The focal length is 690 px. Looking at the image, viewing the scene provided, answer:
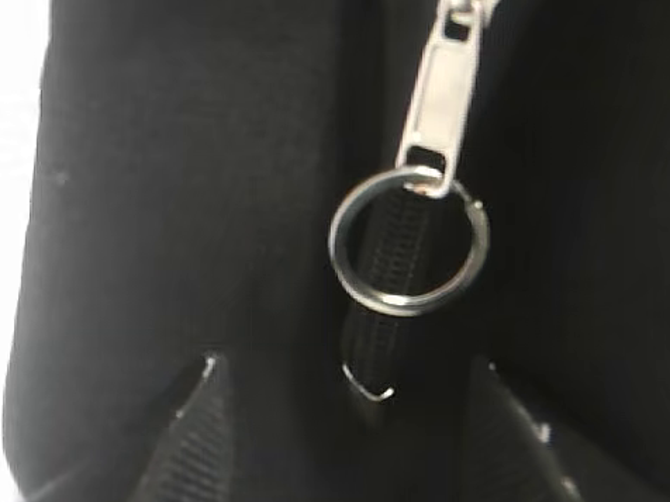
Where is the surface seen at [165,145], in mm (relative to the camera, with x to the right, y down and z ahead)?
(-27, -17, 112)

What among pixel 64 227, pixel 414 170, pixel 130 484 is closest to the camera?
pixel 130 484

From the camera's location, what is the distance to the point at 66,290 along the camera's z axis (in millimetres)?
126

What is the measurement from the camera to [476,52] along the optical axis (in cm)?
9.4

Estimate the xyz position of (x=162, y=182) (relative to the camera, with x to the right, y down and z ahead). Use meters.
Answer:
(-0.029, -0.011, 0.114)

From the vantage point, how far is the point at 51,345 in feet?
0.433

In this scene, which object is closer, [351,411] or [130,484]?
[130,484]

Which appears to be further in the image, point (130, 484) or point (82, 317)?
point (82, 317)

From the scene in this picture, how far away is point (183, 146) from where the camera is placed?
0.366 ft

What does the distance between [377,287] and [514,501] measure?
0.036 meters

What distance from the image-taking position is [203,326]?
0.408 ft

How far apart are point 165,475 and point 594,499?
0.049m

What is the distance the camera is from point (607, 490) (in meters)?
0.080

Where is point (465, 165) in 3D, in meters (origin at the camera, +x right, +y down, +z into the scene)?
(0.020, -0.013, 0.108)

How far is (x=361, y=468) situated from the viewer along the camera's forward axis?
0.419 feet

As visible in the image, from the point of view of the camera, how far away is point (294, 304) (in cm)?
12.2

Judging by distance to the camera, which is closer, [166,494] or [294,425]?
[166,494]

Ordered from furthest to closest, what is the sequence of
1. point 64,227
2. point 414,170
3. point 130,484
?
1. point 64,227
2. point 414,170
3. point 130,484

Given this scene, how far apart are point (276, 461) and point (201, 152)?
0.058 metres

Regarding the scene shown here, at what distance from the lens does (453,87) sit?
0.096 metres

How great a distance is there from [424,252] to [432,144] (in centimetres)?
1.8

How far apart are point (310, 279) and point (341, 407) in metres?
0.025

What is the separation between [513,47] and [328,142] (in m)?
0.031
